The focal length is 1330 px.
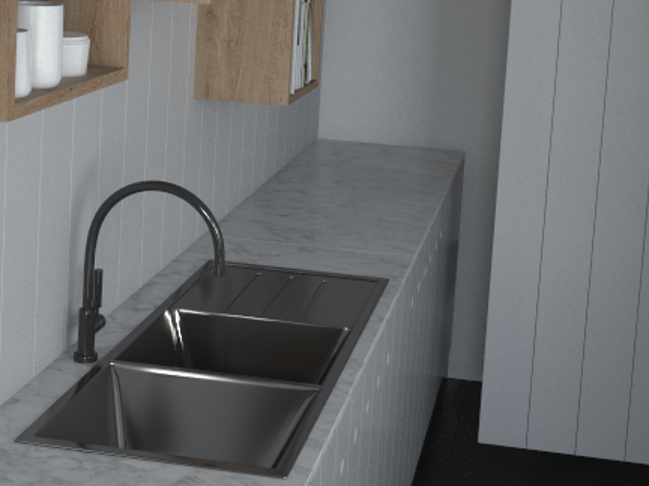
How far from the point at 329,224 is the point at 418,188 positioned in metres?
0.63

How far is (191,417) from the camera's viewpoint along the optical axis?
2.54 metres

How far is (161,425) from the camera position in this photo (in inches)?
100

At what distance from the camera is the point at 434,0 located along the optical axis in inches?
193

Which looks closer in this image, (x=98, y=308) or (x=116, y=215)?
(x=98, y=308)

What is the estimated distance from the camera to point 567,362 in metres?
4.24

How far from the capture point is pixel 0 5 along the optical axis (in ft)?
5.22

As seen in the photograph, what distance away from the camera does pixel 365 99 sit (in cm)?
505

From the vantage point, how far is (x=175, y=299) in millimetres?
2995

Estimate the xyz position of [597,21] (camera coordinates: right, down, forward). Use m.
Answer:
(0.83, -0.67, 3.98)

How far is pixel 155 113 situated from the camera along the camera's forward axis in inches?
119

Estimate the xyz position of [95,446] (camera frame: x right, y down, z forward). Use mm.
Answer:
(-368, 324, 2204)

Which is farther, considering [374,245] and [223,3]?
[374,245]

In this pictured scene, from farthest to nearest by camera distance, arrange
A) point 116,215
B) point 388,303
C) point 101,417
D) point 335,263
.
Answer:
point 335,263 → point 388,303 → point 116,215 → point 101,417

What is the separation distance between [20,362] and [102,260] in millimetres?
424

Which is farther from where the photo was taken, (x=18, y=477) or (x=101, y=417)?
(x=101, y=417)

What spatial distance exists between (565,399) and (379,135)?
4.32ft

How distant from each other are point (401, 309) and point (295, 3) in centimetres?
81

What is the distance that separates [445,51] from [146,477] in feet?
10.2

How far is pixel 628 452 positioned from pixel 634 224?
73 centimetres

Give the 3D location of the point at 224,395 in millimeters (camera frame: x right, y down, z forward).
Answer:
(-185, 281, 2542)

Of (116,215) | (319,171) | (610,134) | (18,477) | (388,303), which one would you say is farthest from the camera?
(319,171)

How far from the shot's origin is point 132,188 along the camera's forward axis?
2.49 m
